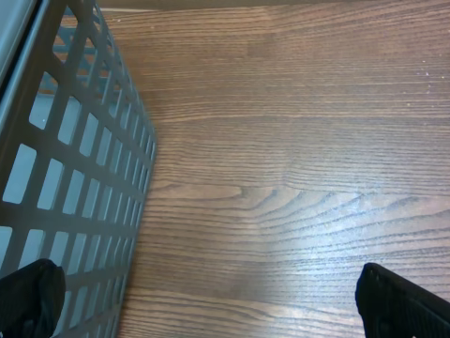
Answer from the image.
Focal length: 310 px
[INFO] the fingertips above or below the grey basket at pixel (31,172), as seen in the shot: below
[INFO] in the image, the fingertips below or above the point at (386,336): above
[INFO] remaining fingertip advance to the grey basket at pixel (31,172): 2.0 in
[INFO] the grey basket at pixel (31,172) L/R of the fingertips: left
